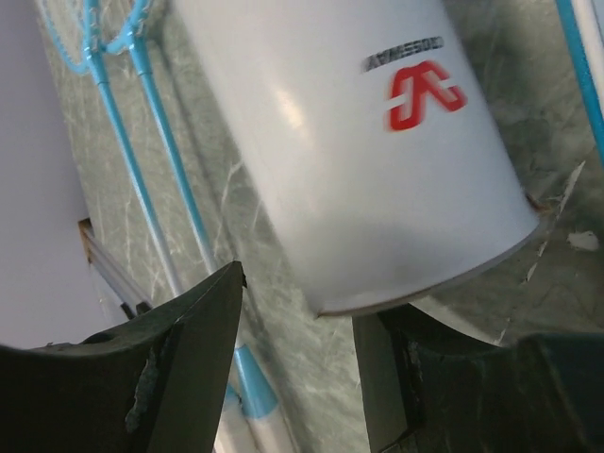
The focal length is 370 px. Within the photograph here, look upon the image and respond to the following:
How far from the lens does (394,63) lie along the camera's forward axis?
0.067 m

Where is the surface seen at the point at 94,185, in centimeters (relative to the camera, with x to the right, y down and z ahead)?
(-25.7, -4.7, 44.0)

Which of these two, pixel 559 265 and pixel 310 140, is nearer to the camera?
pixel 310 140

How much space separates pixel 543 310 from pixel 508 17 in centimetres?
8.8

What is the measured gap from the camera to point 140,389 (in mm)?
61

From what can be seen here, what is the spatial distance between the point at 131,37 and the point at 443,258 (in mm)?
229

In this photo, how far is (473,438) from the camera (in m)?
0.045

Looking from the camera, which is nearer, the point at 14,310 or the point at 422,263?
the point at 422,263

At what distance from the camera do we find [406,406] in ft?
0.208

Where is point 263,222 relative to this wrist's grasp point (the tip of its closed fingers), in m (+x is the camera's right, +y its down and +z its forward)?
(-0.021, -0.020, 0.064)

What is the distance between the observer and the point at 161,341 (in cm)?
7.2

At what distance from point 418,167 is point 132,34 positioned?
21.9 cm

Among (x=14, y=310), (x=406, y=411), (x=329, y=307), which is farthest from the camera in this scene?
(x=14, y=310)

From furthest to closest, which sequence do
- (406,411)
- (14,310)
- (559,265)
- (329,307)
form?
(14,310) > (559,265) > (329,307) > (406,411)

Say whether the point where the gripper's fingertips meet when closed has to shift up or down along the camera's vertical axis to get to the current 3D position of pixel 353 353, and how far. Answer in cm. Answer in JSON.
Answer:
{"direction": "down", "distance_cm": 5.0}

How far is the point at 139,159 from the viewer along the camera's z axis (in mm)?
316

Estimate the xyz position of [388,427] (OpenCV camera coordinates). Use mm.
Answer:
(17, 43, 78)

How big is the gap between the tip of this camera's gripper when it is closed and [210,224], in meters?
0.129

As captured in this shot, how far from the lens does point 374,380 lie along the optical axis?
9.4 centimetres

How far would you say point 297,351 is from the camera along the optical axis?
0.770ft

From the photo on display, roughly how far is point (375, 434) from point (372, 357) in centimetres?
1.9

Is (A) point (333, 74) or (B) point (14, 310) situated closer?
(A) point (333, 74)

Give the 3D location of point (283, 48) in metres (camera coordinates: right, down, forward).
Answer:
(-0.005, -0.035, 0.074)

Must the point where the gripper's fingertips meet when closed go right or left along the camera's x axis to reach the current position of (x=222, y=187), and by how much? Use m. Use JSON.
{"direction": "left", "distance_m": 0.049}

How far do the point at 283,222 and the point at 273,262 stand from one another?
136 millimetres

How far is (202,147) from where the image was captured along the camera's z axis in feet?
0.768

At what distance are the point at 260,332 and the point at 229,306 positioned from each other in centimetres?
14.7
